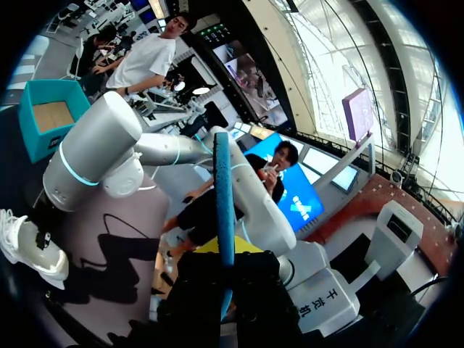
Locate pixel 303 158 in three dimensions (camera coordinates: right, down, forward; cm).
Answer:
(179.7, -47.4, 348.5)

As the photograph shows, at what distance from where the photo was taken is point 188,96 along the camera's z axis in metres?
6.050

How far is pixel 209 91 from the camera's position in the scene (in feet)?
20.943

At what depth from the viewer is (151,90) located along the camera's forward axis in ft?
8.189

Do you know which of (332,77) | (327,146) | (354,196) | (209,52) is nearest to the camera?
(354,196)

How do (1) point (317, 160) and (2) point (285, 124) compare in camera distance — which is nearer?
(1) point (317, 160)

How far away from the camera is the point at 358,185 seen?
6.648 ft

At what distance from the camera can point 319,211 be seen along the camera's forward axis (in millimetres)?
1492

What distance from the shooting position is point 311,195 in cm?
150.9

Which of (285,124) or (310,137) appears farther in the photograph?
(285,124)

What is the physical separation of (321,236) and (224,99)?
6.839 metres

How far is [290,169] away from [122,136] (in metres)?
1.581

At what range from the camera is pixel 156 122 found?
2.505 metres

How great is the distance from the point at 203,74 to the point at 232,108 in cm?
224.3

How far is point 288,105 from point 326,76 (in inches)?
98.54

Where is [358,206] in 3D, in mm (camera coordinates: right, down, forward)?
(2011, 455, 1783)

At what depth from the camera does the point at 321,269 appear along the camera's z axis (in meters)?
0.364
